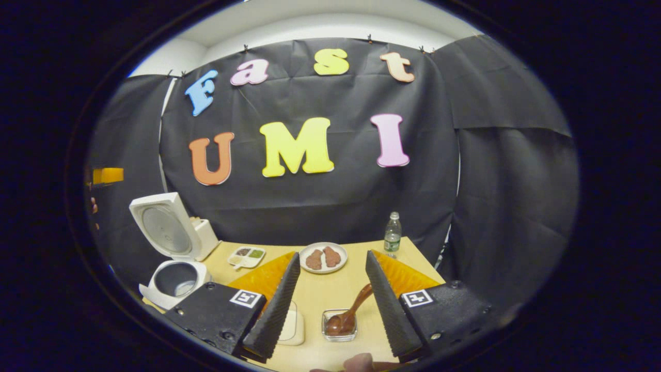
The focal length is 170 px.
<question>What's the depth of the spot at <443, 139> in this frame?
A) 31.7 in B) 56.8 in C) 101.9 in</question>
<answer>A</answer>
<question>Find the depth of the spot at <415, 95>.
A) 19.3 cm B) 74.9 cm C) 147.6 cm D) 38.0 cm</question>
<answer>B</answer>
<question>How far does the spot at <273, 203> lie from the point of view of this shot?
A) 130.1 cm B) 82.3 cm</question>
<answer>B</answer>
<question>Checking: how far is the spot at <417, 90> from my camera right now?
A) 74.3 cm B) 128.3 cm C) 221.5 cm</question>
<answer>A</answer>
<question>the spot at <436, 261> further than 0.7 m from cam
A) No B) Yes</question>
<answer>B</answer>
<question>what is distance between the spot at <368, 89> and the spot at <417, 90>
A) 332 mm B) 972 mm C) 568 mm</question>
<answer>A</answer>
